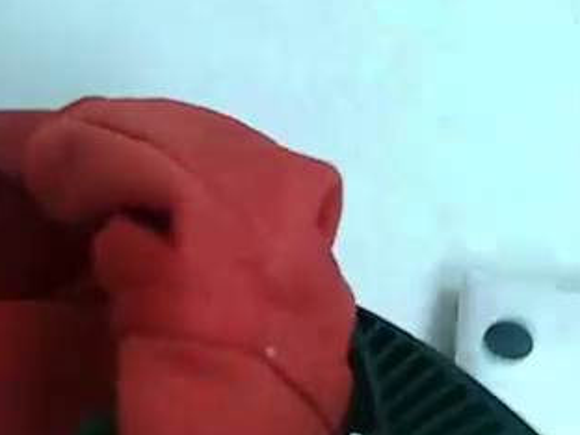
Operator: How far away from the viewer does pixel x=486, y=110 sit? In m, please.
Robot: 0.208
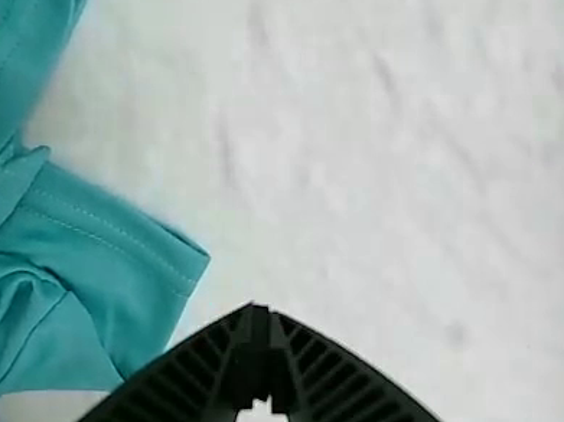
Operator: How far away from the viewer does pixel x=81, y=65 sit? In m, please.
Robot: 0.206
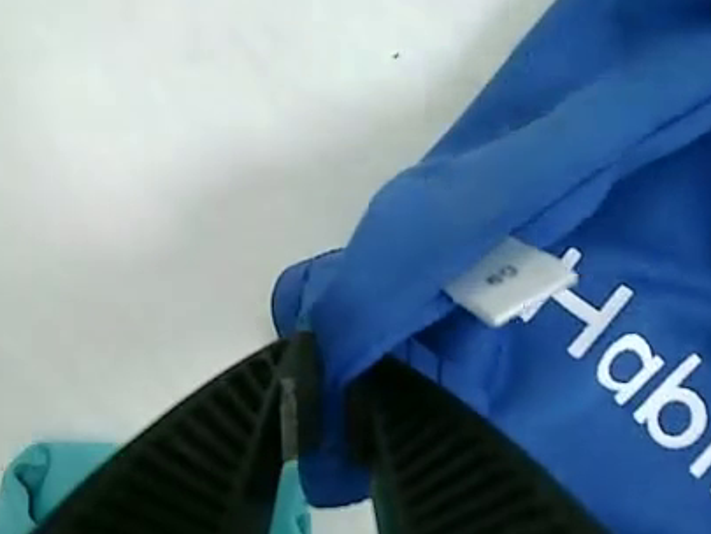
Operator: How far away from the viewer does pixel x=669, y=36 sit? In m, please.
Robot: 0.160
